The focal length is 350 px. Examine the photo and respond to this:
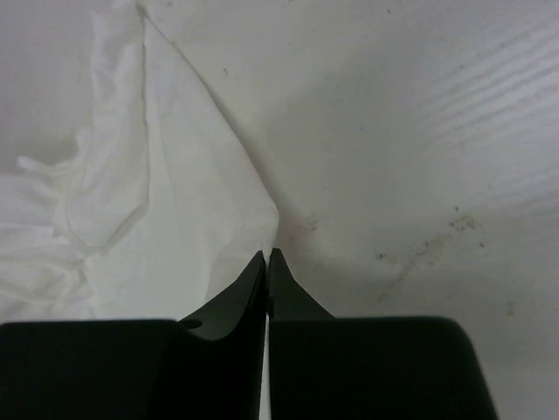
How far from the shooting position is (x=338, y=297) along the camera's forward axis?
0.534 feet

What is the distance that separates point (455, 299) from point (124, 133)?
0.23m

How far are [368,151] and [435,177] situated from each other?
0.03 meters

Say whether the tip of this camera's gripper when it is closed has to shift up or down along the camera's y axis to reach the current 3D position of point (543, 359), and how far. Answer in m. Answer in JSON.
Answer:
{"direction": "down", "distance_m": 0.032}

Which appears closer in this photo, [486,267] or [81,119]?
[486,267]

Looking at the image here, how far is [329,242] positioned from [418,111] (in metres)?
0.07

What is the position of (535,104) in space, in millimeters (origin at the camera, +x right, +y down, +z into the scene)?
(85, -36, 113)

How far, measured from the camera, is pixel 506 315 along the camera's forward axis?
12.4 cm

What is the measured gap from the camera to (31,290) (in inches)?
13.21

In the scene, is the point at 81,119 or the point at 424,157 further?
the point at 81,119

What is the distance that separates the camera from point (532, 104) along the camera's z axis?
4.45 inches

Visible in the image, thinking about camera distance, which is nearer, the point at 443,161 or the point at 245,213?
the point at 443,161

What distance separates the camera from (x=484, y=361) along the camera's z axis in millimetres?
130

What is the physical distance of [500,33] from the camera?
0.381 feet

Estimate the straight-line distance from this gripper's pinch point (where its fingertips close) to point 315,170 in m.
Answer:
0.05

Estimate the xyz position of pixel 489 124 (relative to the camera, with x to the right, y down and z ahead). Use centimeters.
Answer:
(7.4, -3.1, 12.1)

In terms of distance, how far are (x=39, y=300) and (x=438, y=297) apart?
0.36 meters

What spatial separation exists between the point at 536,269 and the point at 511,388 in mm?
46

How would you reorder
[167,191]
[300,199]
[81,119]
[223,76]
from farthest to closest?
[81,119] → [167,191] → [223,76] → [300,199]

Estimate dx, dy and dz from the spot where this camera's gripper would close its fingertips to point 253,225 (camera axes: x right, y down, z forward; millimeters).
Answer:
(-10, -13, 38)

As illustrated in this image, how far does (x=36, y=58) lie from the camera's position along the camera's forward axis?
1.047ft

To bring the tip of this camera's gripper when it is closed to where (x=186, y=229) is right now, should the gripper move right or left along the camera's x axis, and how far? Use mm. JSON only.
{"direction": "left", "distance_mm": 55}

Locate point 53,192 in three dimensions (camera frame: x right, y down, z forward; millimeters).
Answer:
(-200, -19, 299)

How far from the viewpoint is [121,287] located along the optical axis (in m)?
0.27

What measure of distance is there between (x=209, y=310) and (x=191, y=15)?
0.18 m

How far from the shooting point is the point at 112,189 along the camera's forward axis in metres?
0.25

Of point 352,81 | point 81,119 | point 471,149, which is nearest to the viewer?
point 471,149
